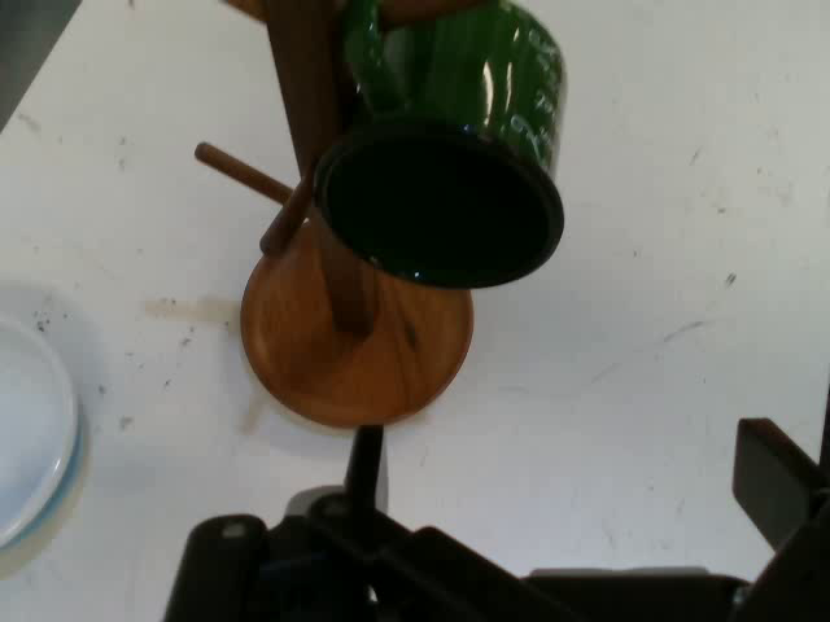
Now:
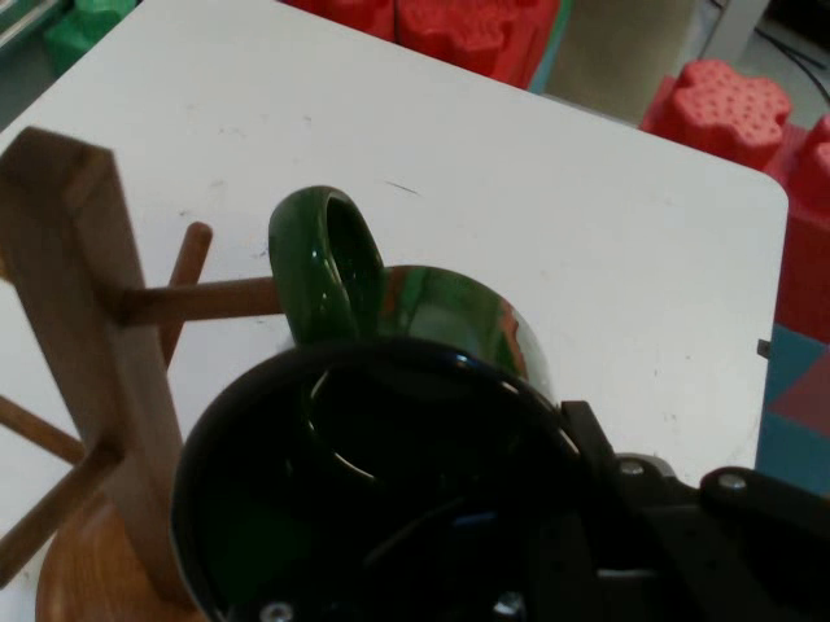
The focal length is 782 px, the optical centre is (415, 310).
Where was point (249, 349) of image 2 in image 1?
hidden
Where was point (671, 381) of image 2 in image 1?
[772, 102]
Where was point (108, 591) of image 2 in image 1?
[297, 324]
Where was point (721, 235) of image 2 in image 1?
out of view
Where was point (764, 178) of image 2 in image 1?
out of view
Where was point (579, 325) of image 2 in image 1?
[678, 61]
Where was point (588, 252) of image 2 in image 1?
out of view
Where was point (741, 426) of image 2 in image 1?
out of view
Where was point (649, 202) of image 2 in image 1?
out of view
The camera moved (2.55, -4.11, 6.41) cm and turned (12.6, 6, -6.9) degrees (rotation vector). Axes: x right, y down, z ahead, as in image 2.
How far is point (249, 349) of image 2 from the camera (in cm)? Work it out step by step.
Match in image 1: hidden, so can't triangulate
Depth by eye ≈ 51.9 cm
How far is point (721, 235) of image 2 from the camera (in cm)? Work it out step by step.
Match in image 1: out of view, so can't triangulate
Depth by eye ≈ 63.7 cm
